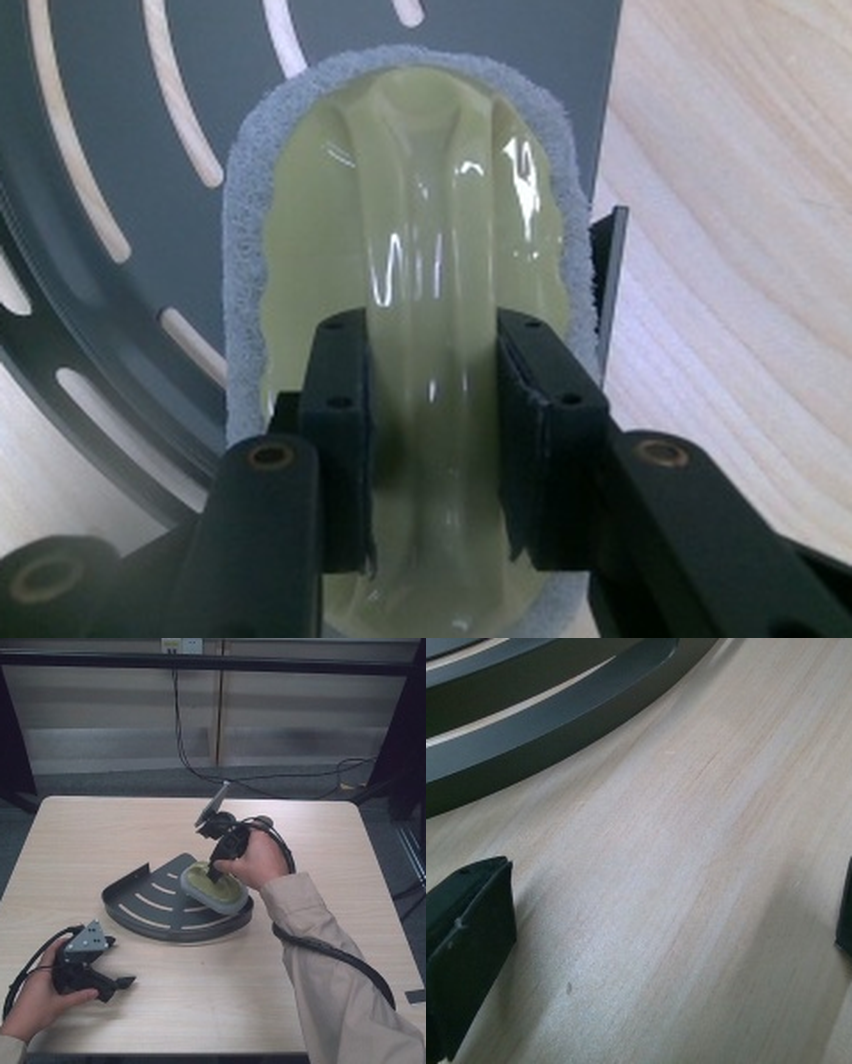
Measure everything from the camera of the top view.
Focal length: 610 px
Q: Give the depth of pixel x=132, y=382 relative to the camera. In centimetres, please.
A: approximately 19.4 cm
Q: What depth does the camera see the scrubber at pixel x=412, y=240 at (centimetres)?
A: approximately 9.3 cm
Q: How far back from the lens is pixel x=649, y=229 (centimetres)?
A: approximately 19.4 cm
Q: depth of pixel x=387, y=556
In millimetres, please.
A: approximately 93 mm
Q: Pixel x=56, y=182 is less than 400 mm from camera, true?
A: yes
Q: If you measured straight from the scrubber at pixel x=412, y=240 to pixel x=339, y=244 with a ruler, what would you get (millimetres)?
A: approximately 21 mm
